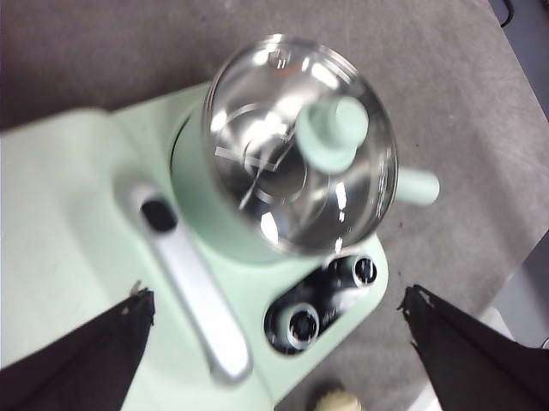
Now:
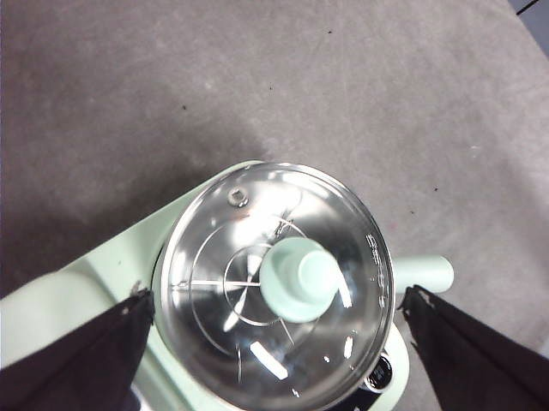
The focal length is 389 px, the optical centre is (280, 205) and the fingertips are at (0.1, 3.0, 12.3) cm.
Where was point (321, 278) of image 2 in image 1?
[357, 119]
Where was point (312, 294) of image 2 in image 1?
[349, 135]
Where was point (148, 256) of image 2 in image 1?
[170, 131]
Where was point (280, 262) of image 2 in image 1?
[316, 114]
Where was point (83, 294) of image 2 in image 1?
[119, 142]
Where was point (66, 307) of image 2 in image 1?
[103, 146]
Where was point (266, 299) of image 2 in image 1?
[302, 149]
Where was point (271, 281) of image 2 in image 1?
[307, 131]
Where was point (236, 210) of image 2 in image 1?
[273, 72]
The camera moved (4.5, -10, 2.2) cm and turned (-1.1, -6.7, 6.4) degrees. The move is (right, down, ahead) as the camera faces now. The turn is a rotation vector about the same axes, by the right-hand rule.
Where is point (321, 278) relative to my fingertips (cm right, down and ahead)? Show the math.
Same point in image 1: (357, 119)
Lens distortion: small
Corrected for the turn = (357, 119) rotated by (1.1, 6.7, -6.4) degrees = (395, 98)
Disparity in y = 98 - 278 = -180 px
Pixels from centre = 98 - 205 = -107 px
Depth = (focal length · move down - pixels from centre · move ahead) / disparity = (389 · (-10) - (-107) · 2.2) / (-180) = (-3890 - (-235.4)) / (-180) = -3654.6 / (-180) = 20.3 cm
Right of the camera = (x - centre x) · depth / focal length = (321 - 280) · 20.3 / 389 = 2.1 cm
Down from the camera = (y - centre y) · depth / focal length = (278 - 205) · 20.3 / 389 = 3.8 cm
From the fingertips = (right, down, depth) - fingertips = (2.1, 3.8, 20.3) - (0.1, 3.0, 12.3) = (2.0, 0.8, 8.0) cm
Between the fingers? no
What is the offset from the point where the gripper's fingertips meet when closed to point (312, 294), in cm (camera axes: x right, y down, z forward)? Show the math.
Same point in image 1: (349, 135)
Lens distortion: small
Corrected for the turn = (349, 135) rotated by (1.1, 6.7, -6.4) degrees = (388, 115)
Disparity in y = 115 - 294 = -179 px
Pixels from centre = 115 - 205 = -90 px
Depth = (focal length · move down - pixels from centre · move ahead) / disparity = (389 · (-10) - (-90) · 2.2) / (-179) = (-3890 - (-198)) / (-179) = -3692 / (-179) = 20.6 cm
Right of the camera = (x - centre x) · depth / focal length = (312 - 280) · 20.6 / 389 = 1.7 cm
Down from the camera = (y - centre y) · depth / focal length = (294 - 205) · 20.6 / 389 = 4.7 cm
From the fingertips = (right, down, depth) - fingertips = (1.7, 4.7, 20.6) - (0.1, 3.0, 12.3) = (1.6, 1.7, 8.3) cm
Between the fingers? no
